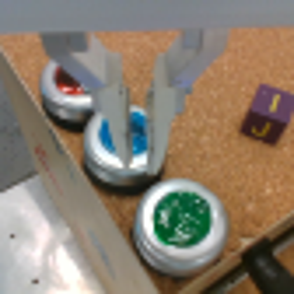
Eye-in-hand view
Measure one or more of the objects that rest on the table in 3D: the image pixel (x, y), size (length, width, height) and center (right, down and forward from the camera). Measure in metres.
- green lid metal tin: [180, 225]; [0.065, 0.062, 0.041]; [0.024, 0.061, 0.270] m

